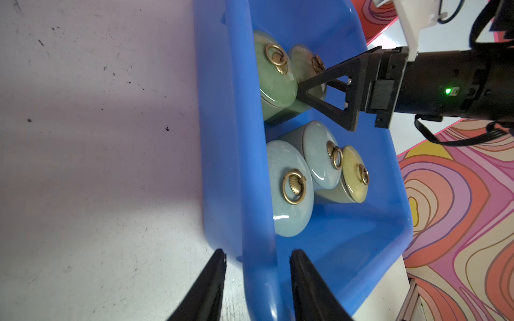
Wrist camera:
Measured left/right from the fingertips, the blue basket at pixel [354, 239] sits 5 inches right.
Counting only the direction the gripper points, the blue basket is ahead of the jaw tips by 4 inches.
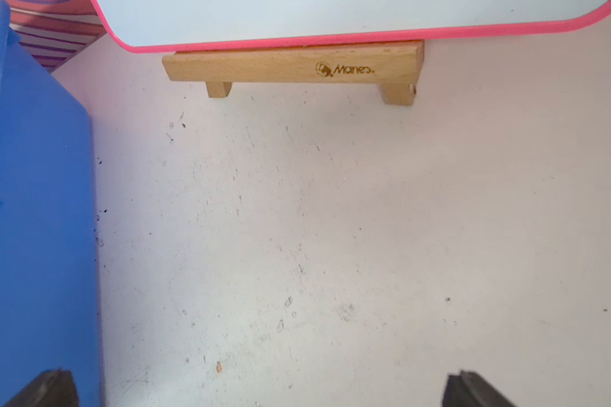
Measured left/right from the fingertips, the wooden stand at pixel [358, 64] sits 2 inches right.
Counting only the direction the gripper points, the wooden stand is ahead of the jaw tips by 7 inches.
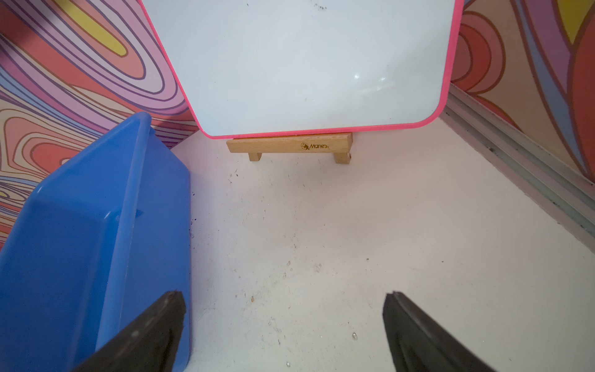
Measured left/right from the fingertips, the wooden stand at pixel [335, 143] sits 2 inches right.
Counting only the direction the gripper points, the wooden stand is ahead of the jaw tips by 7 inches.
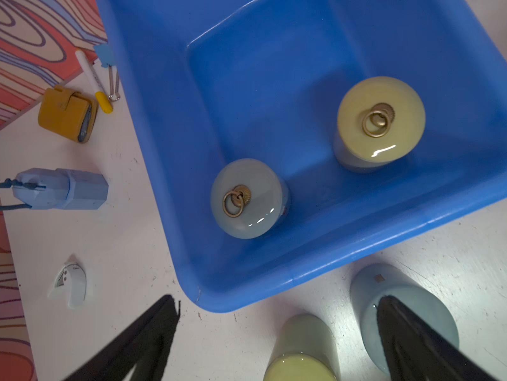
Counting only the direction the gripper points, the bright blue rectangular plastic basket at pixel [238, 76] is ahead of the jaw tips by 12 inches.
